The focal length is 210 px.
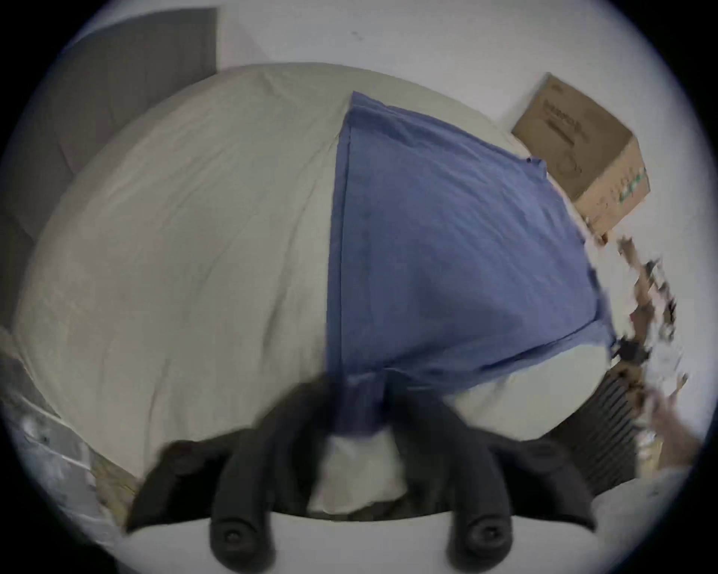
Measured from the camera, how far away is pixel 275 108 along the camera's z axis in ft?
0.649

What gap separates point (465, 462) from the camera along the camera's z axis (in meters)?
0.045

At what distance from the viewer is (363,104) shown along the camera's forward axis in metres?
0.253

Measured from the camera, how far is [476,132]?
436mm

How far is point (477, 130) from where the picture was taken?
0.453 metres
